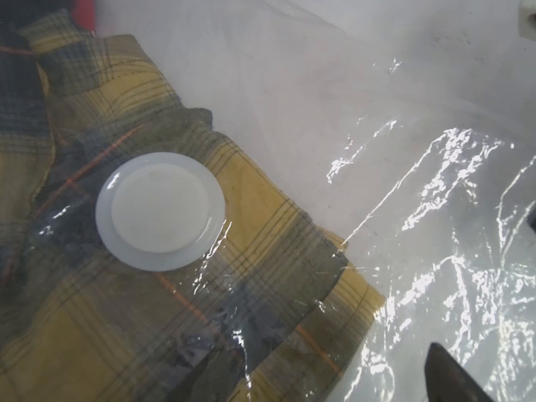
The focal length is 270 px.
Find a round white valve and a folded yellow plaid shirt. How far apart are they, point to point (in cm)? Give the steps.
Round white valve: at (160, 210), depth ≈ 14.0 cm
Folded yellow plaid shirt: at (7, 197), depth ≈ 12.9 cm
Difference across the image ≈ 6.9 cm
Depth difference = 14.0 - 12.9 = 1.1 cm
Total distance = √(difference across the image² + depth difference²) = √(6.9² + 1.1²) = 7.0 cm
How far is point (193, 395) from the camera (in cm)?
6.7
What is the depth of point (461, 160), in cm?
19.4
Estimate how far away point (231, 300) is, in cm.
14.2
